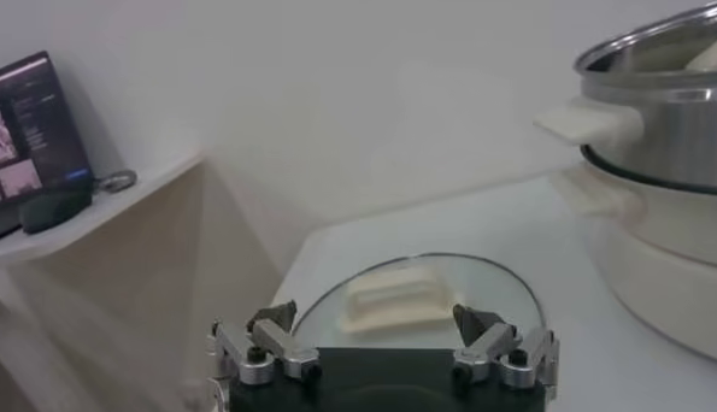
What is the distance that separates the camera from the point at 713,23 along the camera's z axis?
36.8 cm

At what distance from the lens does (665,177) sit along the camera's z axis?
255 millimetres

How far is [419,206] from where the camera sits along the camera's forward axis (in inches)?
28.12

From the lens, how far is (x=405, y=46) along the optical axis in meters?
0.64

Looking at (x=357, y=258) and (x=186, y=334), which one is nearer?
(x=357, y=258)

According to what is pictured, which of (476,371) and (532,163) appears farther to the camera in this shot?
(532,163)

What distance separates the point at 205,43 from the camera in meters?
0.70

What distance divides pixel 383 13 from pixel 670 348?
0.57 m

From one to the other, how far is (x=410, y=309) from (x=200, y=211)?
570 millimetres

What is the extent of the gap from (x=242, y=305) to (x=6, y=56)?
26.62 inches

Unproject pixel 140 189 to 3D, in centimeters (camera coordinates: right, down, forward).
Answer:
(-34.0, -2.5, 61.6)

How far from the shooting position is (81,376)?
110.1 centimetres

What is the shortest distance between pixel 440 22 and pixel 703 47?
0.35 m

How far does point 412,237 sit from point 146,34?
0.59m

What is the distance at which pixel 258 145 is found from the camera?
74.8 centimetres

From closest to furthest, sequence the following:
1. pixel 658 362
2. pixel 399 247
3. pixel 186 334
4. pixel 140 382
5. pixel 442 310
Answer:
pixel 658 362
pixel 442 310
pixel 399 247
pixel 186 334
pixel 140 382

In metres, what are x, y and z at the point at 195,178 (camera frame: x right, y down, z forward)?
(-0.326, -0.054, 0.796)

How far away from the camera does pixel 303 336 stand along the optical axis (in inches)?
18.57

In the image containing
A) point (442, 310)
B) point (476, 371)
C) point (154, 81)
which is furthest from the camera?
point (154, 81)

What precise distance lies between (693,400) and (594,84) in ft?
0.78

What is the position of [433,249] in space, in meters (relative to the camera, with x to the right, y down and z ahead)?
(0.108, 0.063, 0.569)

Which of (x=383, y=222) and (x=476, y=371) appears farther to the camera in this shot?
(x=383, y=222)

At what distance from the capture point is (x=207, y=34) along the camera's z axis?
0.69m
